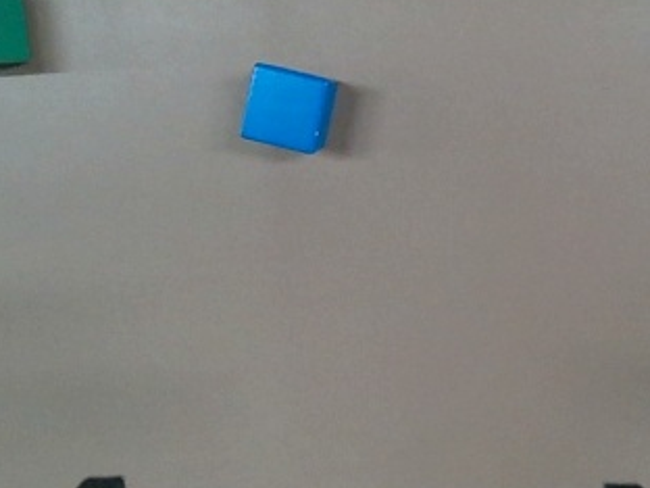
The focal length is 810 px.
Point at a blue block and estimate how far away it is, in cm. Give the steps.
Pixel: (288, 103)
Edge pixels: (248, 98), (330, 119)
Size in the image = sqrt((330 - 248)^2 + (119 - 98)^2) = 85 px
Actual size: about 5.5 cm
Depth = focal length * actual size / size in the image = 810 * 5.5 / 85 = 52.4 cm
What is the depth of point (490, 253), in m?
0.57
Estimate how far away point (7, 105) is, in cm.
57.7
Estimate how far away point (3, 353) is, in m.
0.60
